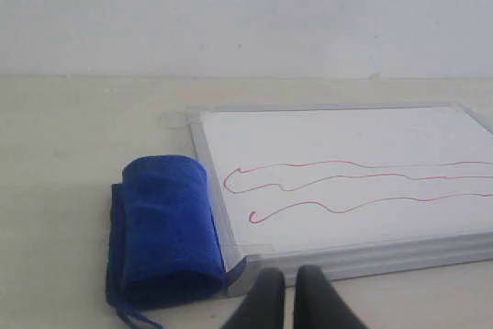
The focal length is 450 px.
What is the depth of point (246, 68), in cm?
68.6
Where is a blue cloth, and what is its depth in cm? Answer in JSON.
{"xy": [163, 255], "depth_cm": 31.6}
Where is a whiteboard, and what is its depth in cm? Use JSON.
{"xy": [310, 179], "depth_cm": 47.7}
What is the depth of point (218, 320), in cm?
32.0
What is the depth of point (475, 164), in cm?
54.1
